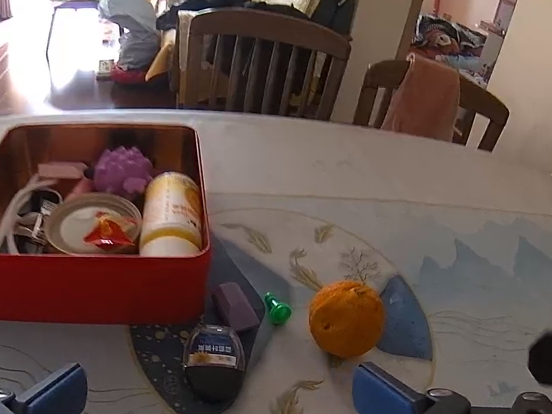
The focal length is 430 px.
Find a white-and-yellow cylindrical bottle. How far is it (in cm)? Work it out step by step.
Pixel: (171, 214)
Edge pixels: (142, 214), (200, 214)
Size in the image = 200 - 142 = 58 px
Physical size ≈ 4.2 cm
Depth = focal length * physical size / size in the image = 430 * 4.2 / 58 = 31.1 cm
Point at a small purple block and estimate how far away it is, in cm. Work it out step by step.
Pixel: (237, 306)
Edge pixels: (220, 283), (247, 330)
Size in the image = sqrt((247 - 220)^2 + (330 - 283)^2) = 54 px
Physical size ≈ 4.0 cm
Depth = focal length * physical size / size in the image = 430 * 4.0 / 54 = 31.9 cm
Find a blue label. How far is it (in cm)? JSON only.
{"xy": [215, 360], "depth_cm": 26.2}
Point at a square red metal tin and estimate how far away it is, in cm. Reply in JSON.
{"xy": [80, 279], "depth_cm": 25.6}
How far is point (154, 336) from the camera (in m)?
0.289
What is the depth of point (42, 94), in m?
2.283
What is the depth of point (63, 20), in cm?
277.0
